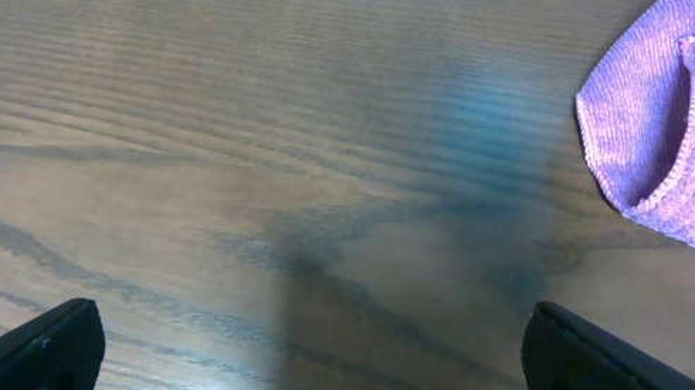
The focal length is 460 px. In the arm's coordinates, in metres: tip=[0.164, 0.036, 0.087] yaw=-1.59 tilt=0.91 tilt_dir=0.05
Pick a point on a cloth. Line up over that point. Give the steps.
Cloth: at (668, 95)
Going straight down, the gripper lands at: (325, 352)
Offset right in the picture ≈ 0.162 m
Offset up in the picture ≈ 0.111 m
Picture right, in the arm's axes = (cos(yaw), sin(yaw)) = (cos(-1.59), sin(-1.59)) = (-0.019, -1.000)
Picture up, in the arm's axes = (-sin(yaw), cos(yaw)) = (1.000, -0.019)
Move = offset right · picture right + offset up · picture up = 0.162 · (-0.019, -1.000) + 0.111 · (1.000, -0.019) = (0.108, -0.164) m
New position = tip + move = (0.164, 0.036) + (0.108, -0.164) = (0.272, -0.128) m
Length of the move = √(0.108² + (-0.164)²) = 0.196 m
Lined up to begin with (within 0.02 m)? 0.196 ≥ 0.02, so no
